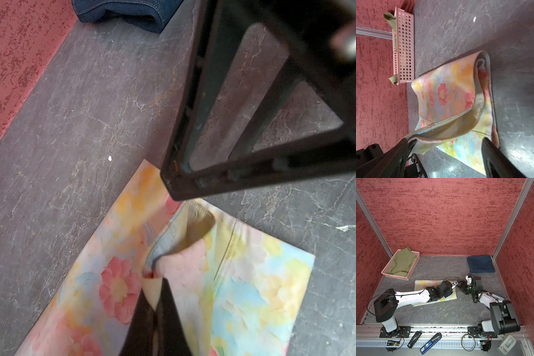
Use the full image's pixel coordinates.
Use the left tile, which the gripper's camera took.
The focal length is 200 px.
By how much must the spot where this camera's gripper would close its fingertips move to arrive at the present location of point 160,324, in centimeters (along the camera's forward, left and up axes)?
(-2.6, -0.6, 0.4)

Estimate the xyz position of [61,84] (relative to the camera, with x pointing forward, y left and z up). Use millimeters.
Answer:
(351, 219, 164)

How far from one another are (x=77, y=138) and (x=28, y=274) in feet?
0.64

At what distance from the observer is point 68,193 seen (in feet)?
0.90

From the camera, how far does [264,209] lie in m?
0.19

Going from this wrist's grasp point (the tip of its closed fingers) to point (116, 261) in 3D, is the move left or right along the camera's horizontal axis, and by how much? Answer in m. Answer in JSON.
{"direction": "left", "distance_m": 0.052}

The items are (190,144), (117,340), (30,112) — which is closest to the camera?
(190,144)

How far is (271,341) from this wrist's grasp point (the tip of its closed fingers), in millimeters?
117

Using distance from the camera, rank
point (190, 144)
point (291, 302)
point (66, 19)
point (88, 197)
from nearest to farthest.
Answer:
1. point (190, 144)
2. point (291, 302)
3. point (88, 197)
4. point (66, 19)

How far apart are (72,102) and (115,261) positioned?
263mm

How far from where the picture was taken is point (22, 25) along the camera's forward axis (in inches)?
13.66

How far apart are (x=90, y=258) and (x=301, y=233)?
203 mm

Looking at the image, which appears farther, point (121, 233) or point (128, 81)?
point (128, 81)

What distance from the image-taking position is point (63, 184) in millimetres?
281

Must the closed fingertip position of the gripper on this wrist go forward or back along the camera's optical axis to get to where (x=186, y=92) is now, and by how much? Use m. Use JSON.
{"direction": "back", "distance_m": 0.026}

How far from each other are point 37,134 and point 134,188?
0.25 m

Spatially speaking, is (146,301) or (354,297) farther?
(354,297)

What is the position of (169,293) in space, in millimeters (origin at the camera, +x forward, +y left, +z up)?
(84, 4, -45)

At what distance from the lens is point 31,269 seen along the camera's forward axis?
25.7 cm

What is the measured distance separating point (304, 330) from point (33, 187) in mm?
367

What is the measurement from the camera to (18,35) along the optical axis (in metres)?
0.35

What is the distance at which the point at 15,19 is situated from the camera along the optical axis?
1.099 feet

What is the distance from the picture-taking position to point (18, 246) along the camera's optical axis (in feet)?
0.91

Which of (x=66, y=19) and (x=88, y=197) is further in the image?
(x=66, y=19)

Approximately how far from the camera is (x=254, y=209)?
0.20 m

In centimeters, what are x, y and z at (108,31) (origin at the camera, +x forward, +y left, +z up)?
(34.5, 12.5, 24.4)

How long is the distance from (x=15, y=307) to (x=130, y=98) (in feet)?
1.03
